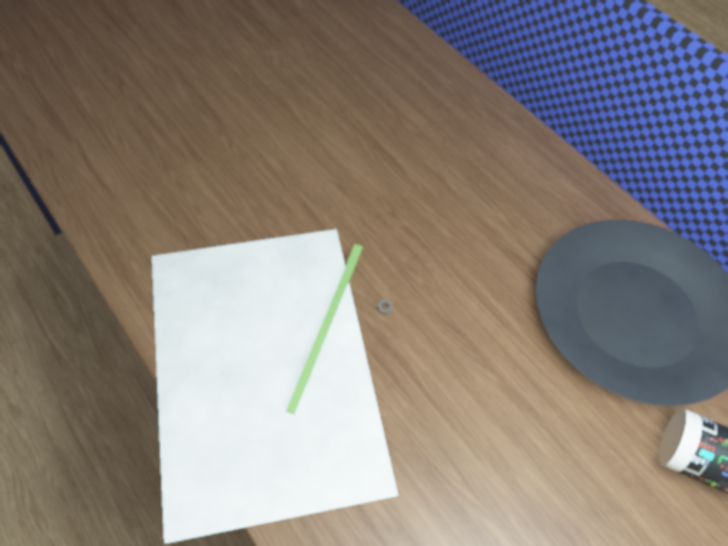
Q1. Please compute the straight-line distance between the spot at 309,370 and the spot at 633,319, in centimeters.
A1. 40

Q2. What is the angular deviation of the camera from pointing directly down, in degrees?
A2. 33

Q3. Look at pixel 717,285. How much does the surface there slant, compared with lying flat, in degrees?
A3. 21

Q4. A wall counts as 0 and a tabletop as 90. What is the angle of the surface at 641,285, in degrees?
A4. 90

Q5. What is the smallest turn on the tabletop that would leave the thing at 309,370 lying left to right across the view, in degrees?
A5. 72

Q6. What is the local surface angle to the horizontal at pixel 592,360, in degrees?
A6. 20

